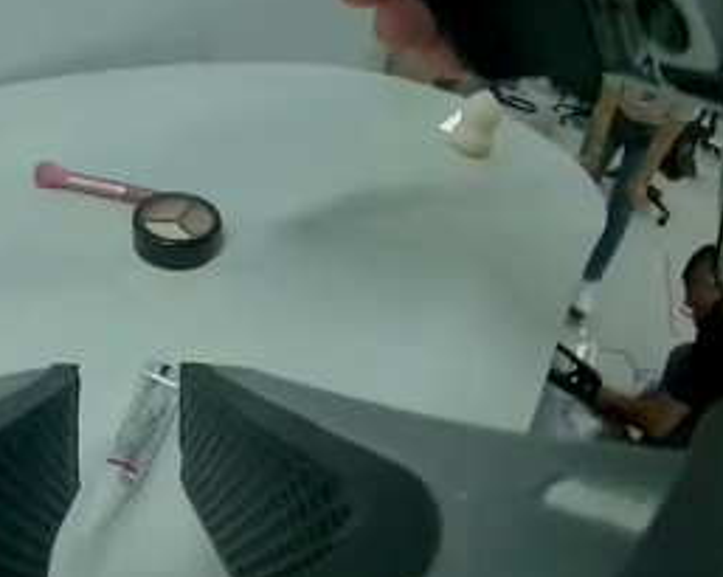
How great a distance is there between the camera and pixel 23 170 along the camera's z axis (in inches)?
8.60

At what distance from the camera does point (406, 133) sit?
16.68 inches

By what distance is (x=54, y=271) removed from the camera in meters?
0.177

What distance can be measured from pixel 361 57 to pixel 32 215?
0.978 metres

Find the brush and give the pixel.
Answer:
(82, 181)

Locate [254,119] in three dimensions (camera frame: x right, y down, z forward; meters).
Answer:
(-0.090, -0.154, 0.369)

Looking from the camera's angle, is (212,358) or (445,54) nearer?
(445,54)

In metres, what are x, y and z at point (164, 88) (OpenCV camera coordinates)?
(-0.193, -0.207, 0.378)

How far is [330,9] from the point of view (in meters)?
0.778

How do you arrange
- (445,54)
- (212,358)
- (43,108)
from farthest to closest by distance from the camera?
(43,108) > (212,358) > (445,54)

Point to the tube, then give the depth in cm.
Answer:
(133, 437), 14.5 cm

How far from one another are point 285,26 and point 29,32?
489mm

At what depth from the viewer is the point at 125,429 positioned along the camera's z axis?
0.146 meters

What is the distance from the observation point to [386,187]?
0.331 m

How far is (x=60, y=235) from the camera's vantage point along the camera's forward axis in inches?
7.67

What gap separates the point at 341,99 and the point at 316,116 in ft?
0.231

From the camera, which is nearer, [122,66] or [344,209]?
[344,209]

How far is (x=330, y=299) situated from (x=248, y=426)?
0.455ft

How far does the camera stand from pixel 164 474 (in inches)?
5.59
